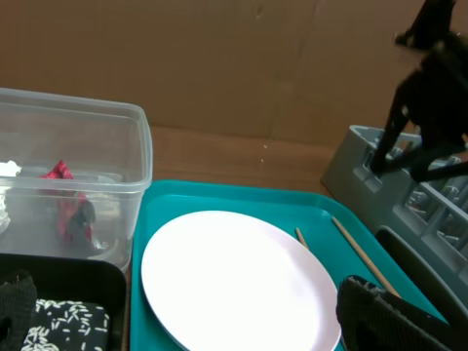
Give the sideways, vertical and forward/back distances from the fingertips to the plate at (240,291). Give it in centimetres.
right by 4.9, down by 15.6, forward by 14.9
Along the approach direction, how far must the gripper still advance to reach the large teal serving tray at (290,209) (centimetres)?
31.1
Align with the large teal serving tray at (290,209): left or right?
right
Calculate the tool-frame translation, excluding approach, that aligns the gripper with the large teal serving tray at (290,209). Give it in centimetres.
right by 14.3, down by 16.6
